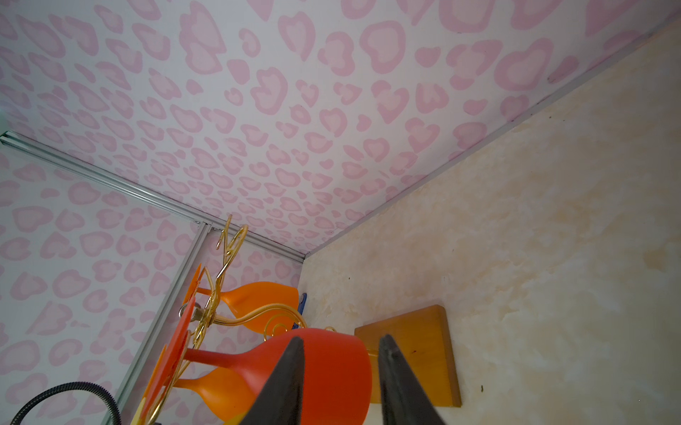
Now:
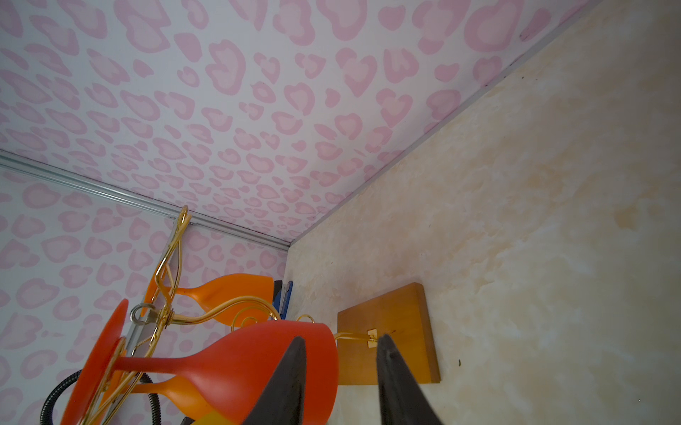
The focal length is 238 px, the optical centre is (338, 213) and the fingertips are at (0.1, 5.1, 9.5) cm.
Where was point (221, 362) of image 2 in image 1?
[266, 361]
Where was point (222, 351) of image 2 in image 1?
[267, 352]
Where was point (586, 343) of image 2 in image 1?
[614, 378]
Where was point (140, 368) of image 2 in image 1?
[204, 360]
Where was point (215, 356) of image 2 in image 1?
[261, 356]
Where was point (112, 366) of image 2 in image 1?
[184, 355]
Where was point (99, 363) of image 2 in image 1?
[177, 351]
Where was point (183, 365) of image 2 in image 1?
[236, 361]
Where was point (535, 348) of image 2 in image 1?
[562, 379]
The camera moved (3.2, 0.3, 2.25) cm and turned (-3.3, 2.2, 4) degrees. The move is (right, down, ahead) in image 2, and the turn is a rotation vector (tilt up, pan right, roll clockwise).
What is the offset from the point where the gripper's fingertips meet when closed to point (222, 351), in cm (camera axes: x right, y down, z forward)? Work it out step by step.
Same point in image 1: (267, 352)
Lens distortion: small
Without the rotation = (267, 352) rotated by (3.3, -2.2, -4) degrees = (269, 340)
Disparity in x = 269 - 222 = 47 px
Pixels from centre = 269 - 338 = -69 px
Depth = (focal length * move right - pixels from centre * move ahead) / disparity = (238 * 3.2 - (-69) * 2.25) / 47 = (761.6 - (-155.25)) / 47 = 916.85 / 47 = 19.5 cm
Right of the camera ≈ -9.5 cm
Down from the camera ≈ 10.6 cm
Offset = (right, down, depth) - fingertips = (-9.5, 10.6, 19.5) - (0.1, 5.1, 9.5) = (-9.6, 5.5, 10.0) cm
Between the fingers? no
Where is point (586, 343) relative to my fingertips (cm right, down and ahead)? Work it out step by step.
Same point in image 1: (614, 378)
Lens distortion: small
Without the rotation = (614, 378) rotated by (3.3, -2.2, -4) degrees = (594, 335)
Disparity in x = 594 - 586 = 8 px, too small to triangulate
Depth by eye ≈ 21.0 cm
Right of the camera ≈ 22.0 cm
Down from the camera ≈ 10.7 cm
Offset = (right, down, depth) - fingertips = (22.0, 10.7, 21.0) - (0.1, 5.1, 9.5) = (21.9, 5.6, 11.5) cm
Between the fingers? no
